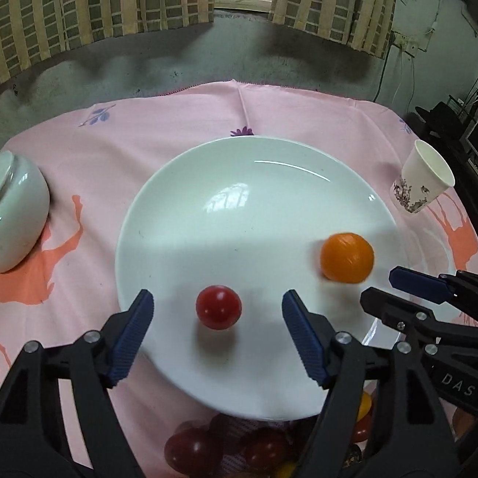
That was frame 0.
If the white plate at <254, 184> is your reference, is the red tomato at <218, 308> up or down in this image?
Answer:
Down
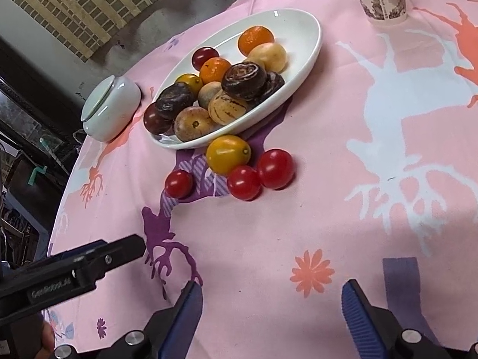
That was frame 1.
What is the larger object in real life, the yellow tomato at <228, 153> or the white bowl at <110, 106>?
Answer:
The white bowl
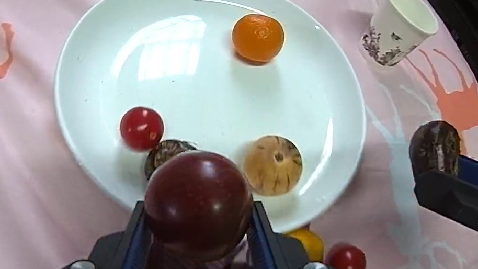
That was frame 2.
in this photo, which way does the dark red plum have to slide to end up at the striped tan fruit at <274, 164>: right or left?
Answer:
Right
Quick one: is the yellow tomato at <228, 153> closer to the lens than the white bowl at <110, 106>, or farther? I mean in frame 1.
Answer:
Closer
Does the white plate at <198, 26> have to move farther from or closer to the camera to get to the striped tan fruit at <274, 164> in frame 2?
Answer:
Closer
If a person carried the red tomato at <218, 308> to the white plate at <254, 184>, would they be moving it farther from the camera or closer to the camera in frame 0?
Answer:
Farther
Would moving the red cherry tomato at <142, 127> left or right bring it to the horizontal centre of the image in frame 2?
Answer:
Right
